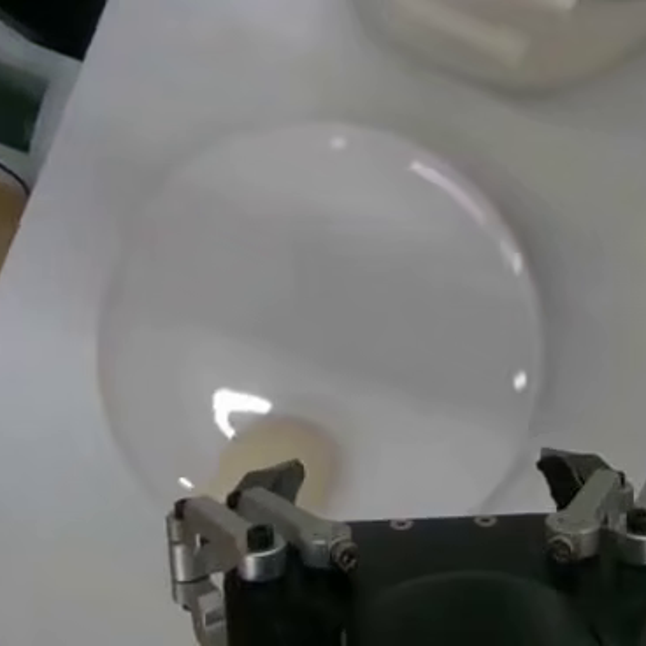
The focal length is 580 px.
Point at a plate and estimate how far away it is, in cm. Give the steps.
Position in the image: (320, 325)
Endpoints: (106, 306), (539, 332)
Size in pixels = sqrt((539 - 106)^2 + (332 - 306)^2) = 434 px
Physical size: about 31.4 cm
Depth = focal length * physical size / size in pixels = 580 * 31.4 / 434 = 42.0 cm
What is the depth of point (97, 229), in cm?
40.9
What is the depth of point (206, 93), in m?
0.419
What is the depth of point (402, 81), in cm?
43.6
